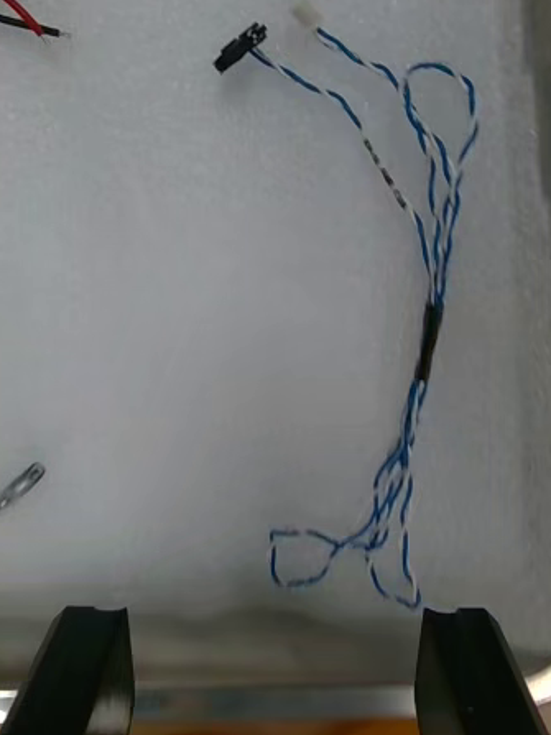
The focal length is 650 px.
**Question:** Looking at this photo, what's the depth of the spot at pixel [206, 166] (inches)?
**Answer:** 6.5 inches

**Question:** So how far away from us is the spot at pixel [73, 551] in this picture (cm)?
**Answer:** 20.3 centimeters

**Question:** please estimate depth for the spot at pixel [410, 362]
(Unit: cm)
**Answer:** 17.5 centimeters

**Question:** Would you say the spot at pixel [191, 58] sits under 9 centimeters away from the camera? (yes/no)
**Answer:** No

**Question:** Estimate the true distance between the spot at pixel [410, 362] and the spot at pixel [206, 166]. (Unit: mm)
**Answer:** 75 millimeters

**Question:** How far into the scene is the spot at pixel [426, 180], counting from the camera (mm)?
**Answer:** 160 millimeters

